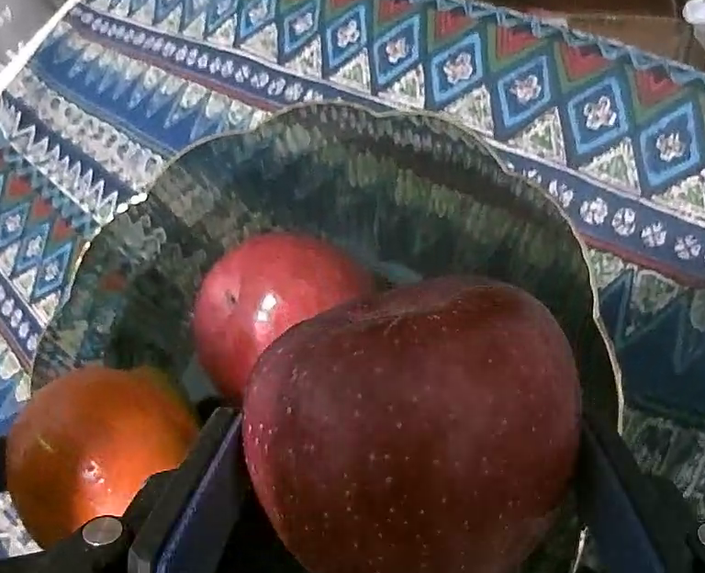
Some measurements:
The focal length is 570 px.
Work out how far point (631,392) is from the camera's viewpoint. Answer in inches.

Around 7 inches

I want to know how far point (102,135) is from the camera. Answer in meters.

Around 0.36 meters

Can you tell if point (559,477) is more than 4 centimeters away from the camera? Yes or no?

Yes

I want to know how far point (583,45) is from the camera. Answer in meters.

Around 0.23 meters

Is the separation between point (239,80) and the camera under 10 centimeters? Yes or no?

No

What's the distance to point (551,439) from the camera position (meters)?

Around 0.09 meters

